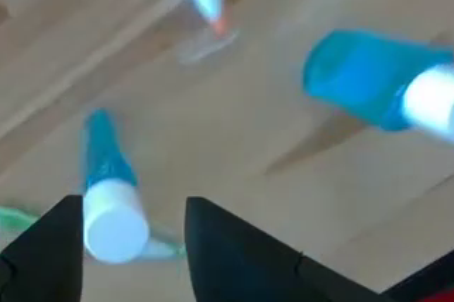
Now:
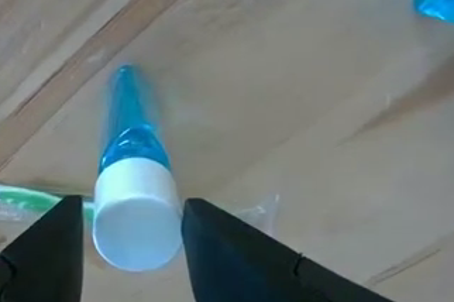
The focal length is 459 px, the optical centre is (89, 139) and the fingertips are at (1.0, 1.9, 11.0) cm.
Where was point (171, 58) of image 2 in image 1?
[132, 108]
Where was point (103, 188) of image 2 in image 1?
[91, 199]
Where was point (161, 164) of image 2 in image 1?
[133, 185]
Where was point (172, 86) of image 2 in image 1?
[132, 129]
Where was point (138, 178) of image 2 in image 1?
[119, 193]
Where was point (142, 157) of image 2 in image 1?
[120, 178]
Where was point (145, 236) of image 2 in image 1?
[127, 236]
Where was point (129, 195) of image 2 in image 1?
[112, 206]
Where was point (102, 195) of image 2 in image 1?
[90, 205]
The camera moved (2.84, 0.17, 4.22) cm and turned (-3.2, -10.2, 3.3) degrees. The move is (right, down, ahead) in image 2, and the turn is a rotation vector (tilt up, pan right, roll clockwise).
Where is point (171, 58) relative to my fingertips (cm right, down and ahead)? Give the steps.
Same point in image 1: (132, 108)
Lens distortion: small
With the camera's turn undone = (132, 108) rotated by (3.2, 10.2, -3.3) degrees = (214, 76)
Disparity in x = 214 - 171 = 43 px
Pixels from centre = 214 - 89 = 125 px
Depth = (focal length * move right - pixels from centre * move ahead) / disparity = (459 * 2.84 - 125 * 4.22) / 43 = (1303.56 - 527.5) / 43 = 776.06 / 43 = 18.0 cm
Right of the camera = (x - centre x) * depth / focal length = (171 - 89) * 18.0 / 459 = 3.2 cm
Down from the camera = (y - centre y) * depth / focal length = (58 - 139) * 18.0 / 459 = -3.2 cm
Offset = (right, down, depth) - fingertips = (3.2, -3.2, 18.0) - (1.0, 1.9, 11.0) = (2.2, -5.1, 7.0) cm
Would closing now pinch that exact spot? no
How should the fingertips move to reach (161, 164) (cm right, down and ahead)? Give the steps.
Same point in image 1: (133, 185)
Lens distortion: small
With the camera's turn undone = (133, 185) rotated by (3.2, 10.2, -3.3) degrees = (219, 155)
Disparity in x = 219 - 161 = 58 px
Pixels from centre = 219 - 89 = 130 px
Depth = (focal length * move right - pixels from centre * move ahead) / disparity = (459 * 2.84 - 130 * 4.22) / 58 = (1303.56 - 548.6) / 58 = 754.96 / 58 = 13.0 cm
Right of the camera = (x - centre x) * depth / focal length = (161 - 89) * 13.0 / 459 = 2.0 cm
Down from the camera = (y - centre y) * depth / focal length = (164 - 139) * 13.0 / 459 = 0.7 cm
Offset = (right, down, depth) - fingertips = (2.0, 0.7, 13.0) - (1.0, 1.9, 11.0) = (1.0, -1.2, 2.0) cm
Would closing now pinch that exact spot? no
